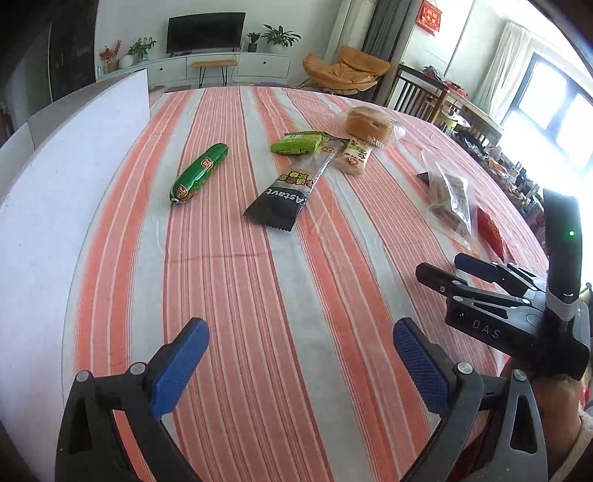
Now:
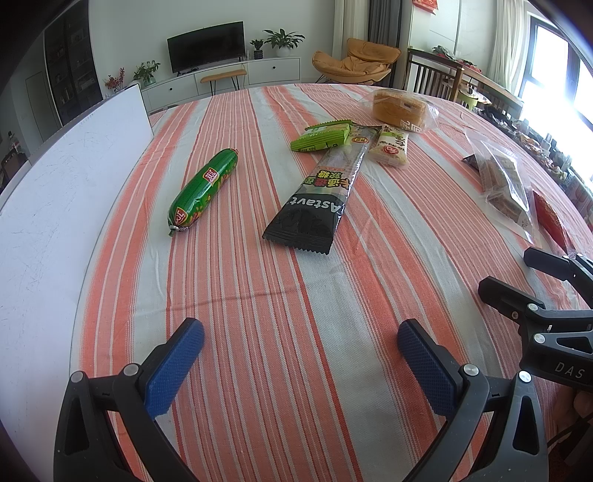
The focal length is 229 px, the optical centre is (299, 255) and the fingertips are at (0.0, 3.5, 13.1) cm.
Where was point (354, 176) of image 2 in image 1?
[318, 178]
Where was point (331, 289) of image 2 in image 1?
[290, 257]
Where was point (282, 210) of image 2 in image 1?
[259, 197]
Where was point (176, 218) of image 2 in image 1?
[178, 193]
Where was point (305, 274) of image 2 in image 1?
[272, 243]
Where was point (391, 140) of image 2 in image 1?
[354, 153]
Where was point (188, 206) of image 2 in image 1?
[188, 185]
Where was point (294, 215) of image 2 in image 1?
[268, 202]
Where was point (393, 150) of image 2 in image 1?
[354, 161]
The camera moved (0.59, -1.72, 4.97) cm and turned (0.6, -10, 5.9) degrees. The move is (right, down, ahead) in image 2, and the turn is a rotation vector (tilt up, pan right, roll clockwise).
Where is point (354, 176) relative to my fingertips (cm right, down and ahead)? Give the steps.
In image 1: (318, 178)
Lens distortion: small
With the camera's turn undone = (318, 178) rotated by (-0.6, 10, -5.9) degrees = (351, 175)
Shift in x = 351 - 354 = -3 px, too small to triangulate
Estimated depth ≈ 16.6 cm
Right of the camera ≈ 4.3 cm
Down from the camera ≈ -6.1 cm
From the fingertips = (right, down, depth) - fingertips = (4.3, -6.1, 16.6) - (0.0, 3.5, 13.1) = (4.3, -9.6, 3.5) cm
Between the fingers? no
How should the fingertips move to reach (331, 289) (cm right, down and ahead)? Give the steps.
In image 1: (290, 257)
Lens distortion: small
With the camera's turn undone = (290, 257) rotated by (-0.6, 10, -5.9) degrees = (330, 258)
Shift in y = 258 - 289 = -31 px
Pixels from centre = 258 - 255 = 3 px
Depth = (focal length * move down - pixels from centre * move ahead) / shift = (229 * (-1.72) - 3 * 4.97) / (-31) = (-393.88 - 14.91) / (-31) = -408.79 / (-31) = 13.2 cm
Right of the camera = (x - centre x) * depth / focal length = (331 - 299) * 13.2 / 229 = 1.8 cm
Down from the camera = (y - centre y) * depth / focal length = (289 - 255) * 13.2 / 229 = 2.0 cm
From the fingertips = (right, down, depth) - fingertips = (1.8, 2.0, 13.2) - (0.0, 3.5, 13.1) = (1.8, -1.5, 0.1) cm
Between the fingers? maybe
